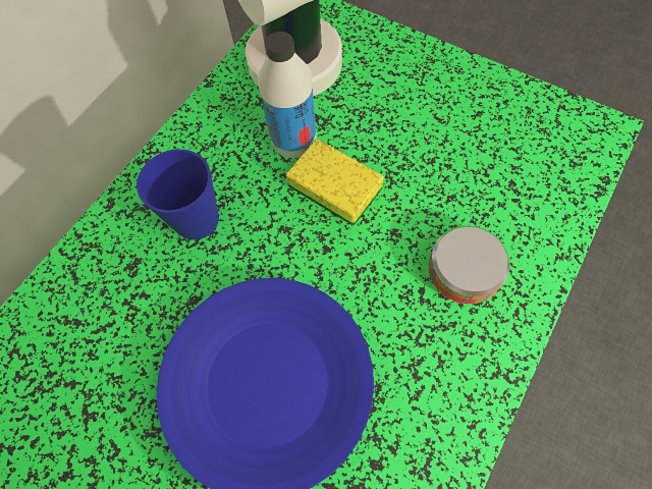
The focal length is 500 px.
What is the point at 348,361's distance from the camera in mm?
533

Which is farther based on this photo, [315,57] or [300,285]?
[315,57]

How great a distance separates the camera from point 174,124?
0.688 metres

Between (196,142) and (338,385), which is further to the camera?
(196,142)

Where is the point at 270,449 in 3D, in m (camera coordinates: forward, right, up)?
(0.508, -0.056, -0.206)

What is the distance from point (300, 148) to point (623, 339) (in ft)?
3.202

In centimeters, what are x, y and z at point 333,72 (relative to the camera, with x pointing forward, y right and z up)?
(68.8, 1.0, 23.4)

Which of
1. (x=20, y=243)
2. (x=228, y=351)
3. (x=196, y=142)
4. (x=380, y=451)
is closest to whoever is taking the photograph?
(x=380, y=451)

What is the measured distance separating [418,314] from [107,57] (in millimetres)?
611

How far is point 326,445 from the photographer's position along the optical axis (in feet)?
1.637

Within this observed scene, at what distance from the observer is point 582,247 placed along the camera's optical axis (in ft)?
1.946

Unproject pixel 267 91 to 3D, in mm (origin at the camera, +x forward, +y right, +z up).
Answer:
(556, -64, 169)

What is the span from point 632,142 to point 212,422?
0.616 m

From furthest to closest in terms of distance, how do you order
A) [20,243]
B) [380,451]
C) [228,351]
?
1. [20,243]
2. [228,351]
3. [380,451]

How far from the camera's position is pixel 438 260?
555 mm

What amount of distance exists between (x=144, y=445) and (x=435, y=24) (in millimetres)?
1534

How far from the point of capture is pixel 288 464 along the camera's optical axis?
0.496 m

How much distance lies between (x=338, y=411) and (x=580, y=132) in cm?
47.2

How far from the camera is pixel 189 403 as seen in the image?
0.523m

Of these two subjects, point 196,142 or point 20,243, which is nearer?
point 196,142

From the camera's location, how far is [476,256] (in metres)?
0.555

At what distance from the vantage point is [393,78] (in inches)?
27.90

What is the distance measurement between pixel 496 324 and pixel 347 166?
0.827 ft
